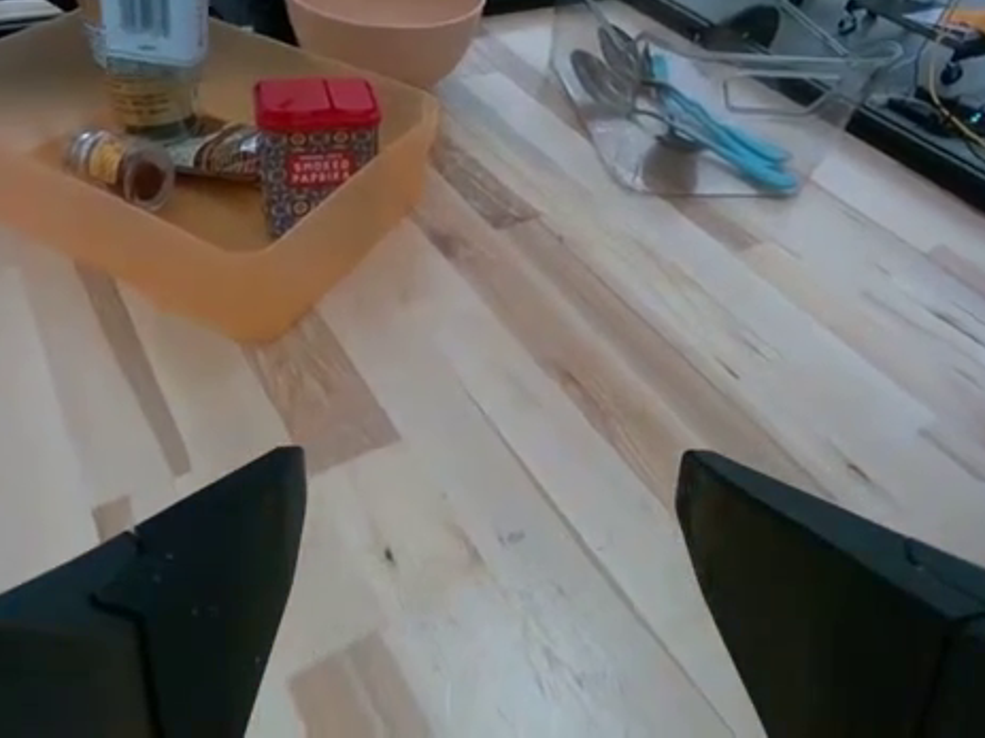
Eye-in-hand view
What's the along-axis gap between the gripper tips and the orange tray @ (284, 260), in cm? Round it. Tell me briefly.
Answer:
23 cm forward.
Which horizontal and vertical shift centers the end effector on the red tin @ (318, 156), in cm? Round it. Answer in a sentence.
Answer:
I'd say 7 cm to the left and 3 cm up.
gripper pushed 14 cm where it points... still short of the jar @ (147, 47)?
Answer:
yes
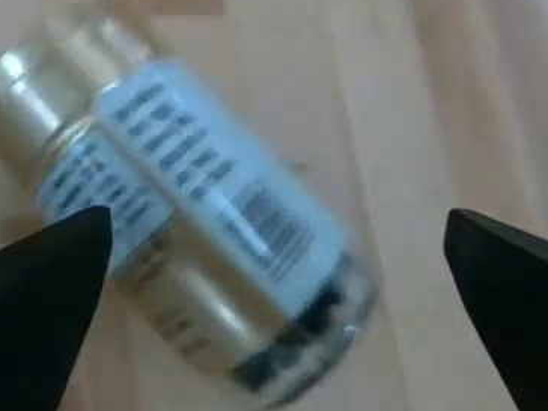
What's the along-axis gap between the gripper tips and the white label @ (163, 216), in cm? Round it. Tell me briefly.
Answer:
1 cm forward.
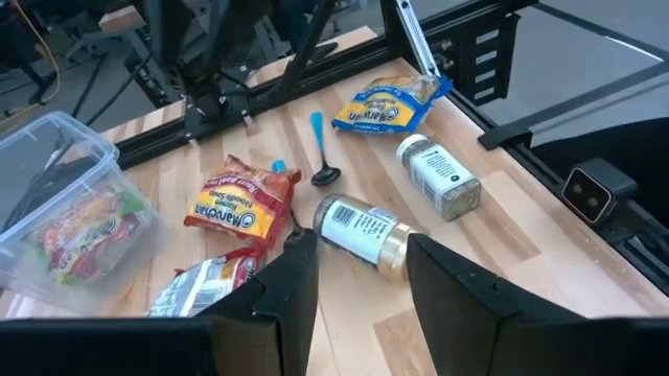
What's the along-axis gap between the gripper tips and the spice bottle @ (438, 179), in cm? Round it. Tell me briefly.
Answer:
25 cm forward.
